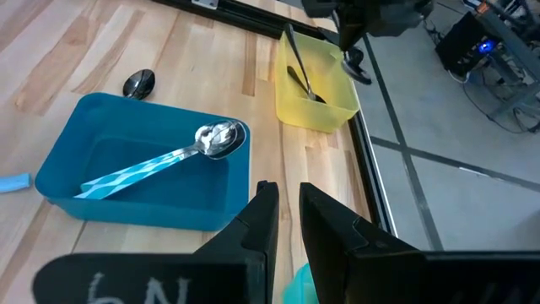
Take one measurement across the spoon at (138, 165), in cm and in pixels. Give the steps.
Physical span ≈ 18.2 cm
Opposite edges: (81, 185), (244, 131)
Span in the image = √((244 - 81)² + (185 - 131)²) = 172 px
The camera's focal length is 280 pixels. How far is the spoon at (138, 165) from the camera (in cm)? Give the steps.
Depth = focal length · physical span / span in the image = 280 · 18.2 / 172 = 29.6 cm
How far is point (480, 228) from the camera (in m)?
1.725
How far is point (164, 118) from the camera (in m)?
0.325
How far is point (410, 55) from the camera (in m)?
2.973
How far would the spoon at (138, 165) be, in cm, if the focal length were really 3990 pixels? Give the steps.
Depth = focal length · physical span / span in the image = 3990 · 18.2 / 172 = 422.2 cm
